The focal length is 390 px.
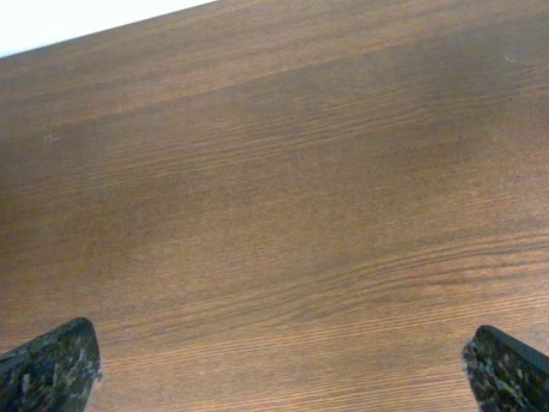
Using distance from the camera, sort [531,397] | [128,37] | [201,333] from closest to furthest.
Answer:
[531,397] < [201,333] < [128,37]

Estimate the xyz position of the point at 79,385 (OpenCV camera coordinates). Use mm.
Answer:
(-43, 40, 88)

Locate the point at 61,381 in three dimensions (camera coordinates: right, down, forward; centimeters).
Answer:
(-4.3, 3.6, 8.1)

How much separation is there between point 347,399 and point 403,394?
44 millimetres

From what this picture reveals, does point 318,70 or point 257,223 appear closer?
point 257,223

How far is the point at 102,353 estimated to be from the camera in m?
0.363

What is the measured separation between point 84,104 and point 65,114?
0.027 metres

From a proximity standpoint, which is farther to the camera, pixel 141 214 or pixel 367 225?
pixel 141 214

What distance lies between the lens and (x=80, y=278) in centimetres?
39.8

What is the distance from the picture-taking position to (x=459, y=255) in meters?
0.329

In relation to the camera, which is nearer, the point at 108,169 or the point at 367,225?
the point at 367,225

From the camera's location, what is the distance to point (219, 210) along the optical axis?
395 mm

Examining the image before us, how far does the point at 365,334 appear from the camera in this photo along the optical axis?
321 millimetres

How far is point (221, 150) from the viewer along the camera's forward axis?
16.62 inches

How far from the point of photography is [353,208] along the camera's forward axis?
0.365m

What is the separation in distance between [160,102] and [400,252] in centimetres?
32.2

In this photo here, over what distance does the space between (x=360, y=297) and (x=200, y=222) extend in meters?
0.173

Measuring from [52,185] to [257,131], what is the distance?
0.245 metres

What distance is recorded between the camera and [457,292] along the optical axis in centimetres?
31.8

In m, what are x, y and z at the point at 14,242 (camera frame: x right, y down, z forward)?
(-0.282, 0.040, 0.432)

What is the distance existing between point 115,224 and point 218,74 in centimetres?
20.8

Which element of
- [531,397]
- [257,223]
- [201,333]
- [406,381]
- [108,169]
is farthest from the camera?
[108,169]

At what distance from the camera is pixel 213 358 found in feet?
1.116
